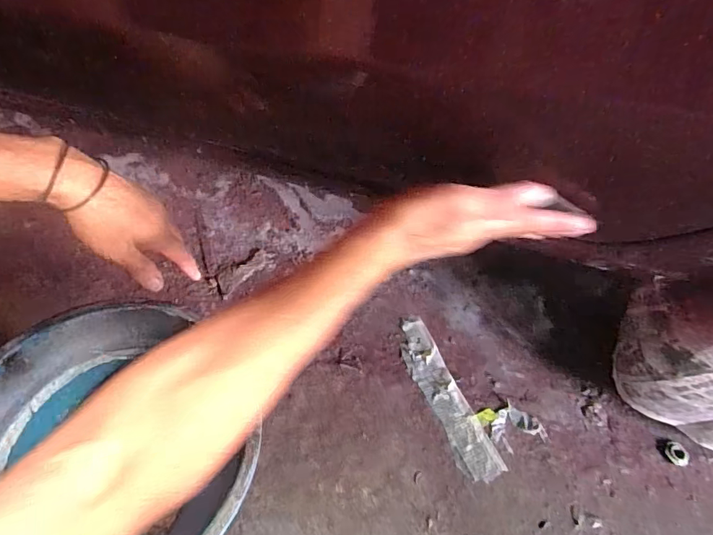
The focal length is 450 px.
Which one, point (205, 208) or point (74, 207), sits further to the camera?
point (205, 208)

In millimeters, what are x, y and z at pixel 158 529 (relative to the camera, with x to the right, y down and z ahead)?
(-203, 267, 451)

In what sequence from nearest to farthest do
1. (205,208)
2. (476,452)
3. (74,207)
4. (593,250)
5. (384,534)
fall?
1. (74,207)
2. (593,250)
3. (384,534)
4. (476,452)
5. (205,208)

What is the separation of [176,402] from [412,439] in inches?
17.72

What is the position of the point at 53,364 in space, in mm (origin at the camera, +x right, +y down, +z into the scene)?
(-310, 99, 444)

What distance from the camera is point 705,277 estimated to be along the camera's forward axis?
43.6cm

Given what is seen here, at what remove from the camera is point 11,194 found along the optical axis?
341 millimetres

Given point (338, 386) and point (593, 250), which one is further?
point (338, 386)

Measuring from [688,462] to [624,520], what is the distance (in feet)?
0.436

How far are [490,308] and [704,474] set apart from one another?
1.151 ft

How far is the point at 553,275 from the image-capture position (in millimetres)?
790

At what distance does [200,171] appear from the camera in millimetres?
857

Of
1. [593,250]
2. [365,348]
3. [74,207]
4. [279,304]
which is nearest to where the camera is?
[279,304]

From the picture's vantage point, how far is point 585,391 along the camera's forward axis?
27.86 inches

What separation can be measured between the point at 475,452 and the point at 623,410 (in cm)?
23.8

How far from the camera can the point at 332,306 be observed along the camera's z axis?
31.8cm

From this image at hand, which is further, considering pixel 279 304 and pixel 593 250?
pixel 593 250

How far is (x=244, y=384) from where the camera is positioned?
0.935 ft

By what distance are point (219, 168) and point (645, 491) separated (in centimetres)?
84.6

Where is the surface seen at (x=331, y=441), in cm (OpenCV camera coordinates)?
(-3.6, 24.2, 62.8)

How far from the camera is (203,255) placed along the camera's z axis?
0.761 meters

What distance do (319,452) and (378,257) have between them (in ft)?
1.279

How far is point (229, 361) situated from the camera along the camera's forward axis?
0.287m
